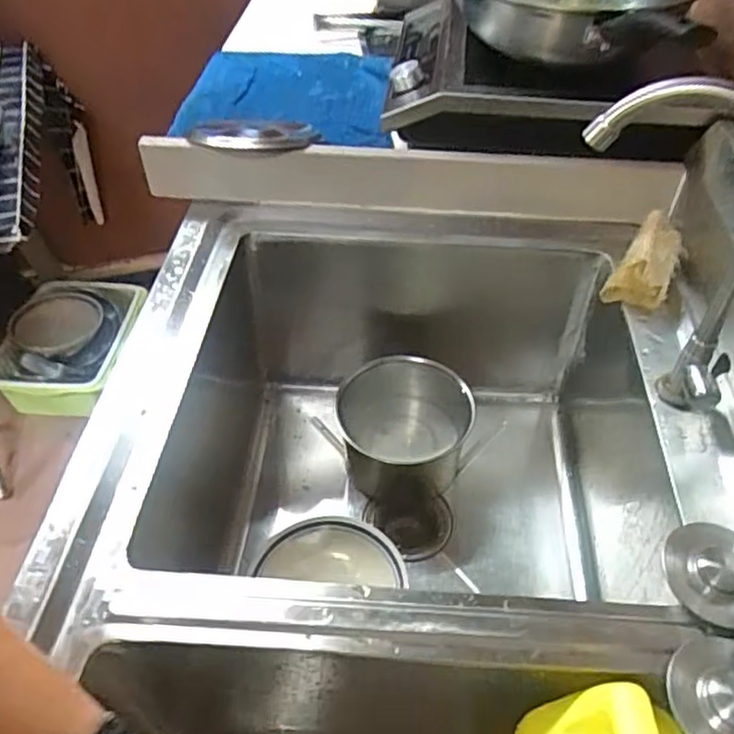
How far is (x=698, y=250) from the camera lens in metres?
0.71

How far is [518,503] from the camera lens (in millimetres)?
878

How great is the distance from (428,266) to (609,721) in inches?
22.48

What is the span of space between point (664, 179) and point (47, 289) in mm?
1505

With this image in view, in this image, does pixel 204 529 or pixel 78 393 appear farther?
pixel 78 393

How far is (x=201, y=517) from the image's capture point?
33.41 inches

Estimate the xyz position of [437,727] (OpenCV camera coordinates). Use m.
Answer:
(0.067, 0.343, 0.633)

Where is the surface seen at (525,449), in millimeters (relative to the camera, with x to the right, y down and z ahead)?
(223, 115, 931)

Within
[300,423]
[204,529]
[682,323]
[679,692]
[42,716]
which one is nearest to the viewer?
[42,716]

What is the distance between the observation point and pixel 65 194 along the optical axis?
1.72 metres

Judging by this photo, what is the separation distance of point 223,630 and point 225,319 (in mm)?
675

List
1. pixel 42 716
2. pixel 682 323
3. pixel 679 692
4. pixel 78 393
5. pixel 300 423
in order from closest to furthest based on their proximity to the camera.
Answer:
1. pixel 42 716
2. pixel 679 692
3. pixel 682 323
4. pixel 300 423
5. pixel 78 393

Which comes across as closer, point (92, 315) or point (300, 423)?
point (300, 423)

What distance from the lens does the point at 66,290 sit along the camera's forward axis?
1.73m

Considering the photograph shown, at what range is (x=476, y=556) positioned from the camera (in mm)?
828

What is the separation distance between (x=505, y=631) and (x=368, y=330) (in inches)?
24.54

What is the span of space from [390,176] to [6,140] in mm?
757

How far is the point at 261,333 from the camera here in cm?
109.8

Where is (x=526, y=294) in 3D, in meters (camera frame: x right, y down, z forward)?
(0.220, -0.100, 0.914)

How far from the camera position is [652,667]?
18.28 inches

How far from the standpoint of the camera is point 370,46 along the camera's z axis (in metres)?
1.16

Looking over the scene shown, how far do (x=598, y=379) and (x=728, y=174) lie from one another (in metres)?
0.34

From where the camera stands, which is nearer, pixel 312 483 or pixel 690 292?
pixel 690 292
